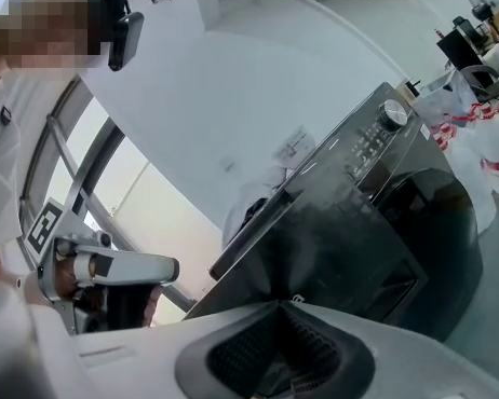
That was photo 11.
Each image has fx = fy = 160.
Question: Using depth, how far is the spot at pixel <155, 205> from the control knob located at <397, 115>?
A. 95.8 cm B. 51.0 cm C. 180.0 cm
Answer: C. 180.0 cm

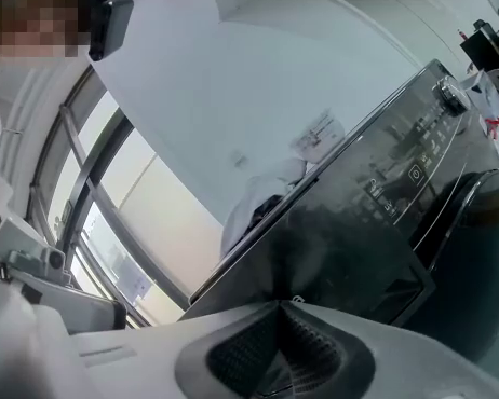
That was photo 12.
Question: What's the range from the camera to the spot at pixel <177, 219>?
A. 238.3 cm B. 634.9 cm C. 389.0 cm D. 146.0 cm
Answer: D. 146.0 cm

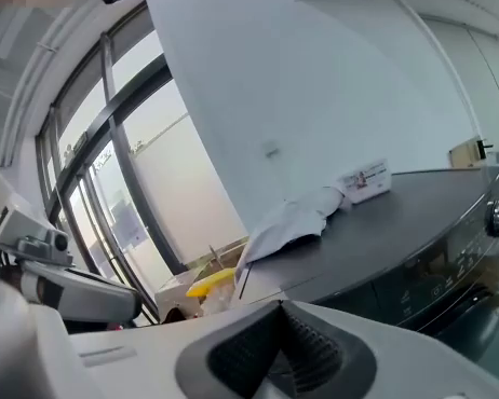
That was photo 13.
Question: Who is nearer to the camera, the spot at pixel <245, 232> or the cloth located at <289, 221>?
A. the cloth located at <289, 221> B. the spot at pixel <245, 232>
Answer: A. the cloth located at <289, 221>

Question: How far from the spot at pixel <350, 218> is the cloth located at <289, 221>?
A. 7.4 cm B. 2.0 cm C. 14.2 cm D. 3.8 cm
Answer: C. 14.2 cm

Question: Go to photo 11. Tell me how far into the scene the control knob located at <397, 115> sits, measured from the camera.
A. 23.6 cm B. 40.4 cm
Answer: A. 23.6 cm

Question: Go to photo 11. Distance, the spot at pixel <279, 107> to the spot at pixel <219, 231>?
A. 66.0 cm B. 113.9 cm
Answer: B. 113.9 cm

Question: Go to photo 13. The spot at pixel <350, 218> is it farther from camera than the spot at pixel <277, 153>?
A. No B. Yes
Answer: A. No

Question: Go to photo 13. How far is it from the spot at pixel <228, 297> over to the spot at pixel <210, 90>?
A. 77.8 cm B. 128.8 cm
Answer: B. 128.8 cm

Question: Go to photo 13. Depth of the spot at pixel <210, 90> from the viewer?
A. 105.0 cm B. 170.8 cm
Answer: A. 105.0 cm

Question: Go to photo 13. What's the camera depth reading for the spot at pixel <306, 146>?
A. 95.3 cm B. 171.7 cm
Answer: A. 95.3 cm

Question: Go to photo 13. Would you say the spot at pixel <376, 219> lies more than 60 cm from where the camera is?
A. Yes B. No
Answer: B. No

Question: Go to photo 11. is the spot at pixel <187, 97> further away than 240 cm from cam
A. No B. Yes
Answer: A. No

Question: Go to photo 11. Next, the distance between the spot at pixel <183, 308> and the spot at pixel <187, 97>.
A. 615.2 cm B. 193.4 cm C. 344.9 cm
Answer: B. 193.4 cm

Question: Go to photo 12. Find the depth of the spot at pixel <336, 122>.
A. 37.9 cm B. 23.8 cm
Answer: A. 37.9 cm

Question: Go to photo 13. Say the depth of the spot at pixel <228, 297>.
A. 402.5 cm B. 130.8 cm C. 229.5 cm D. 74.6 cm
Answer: D. 74.6 cm

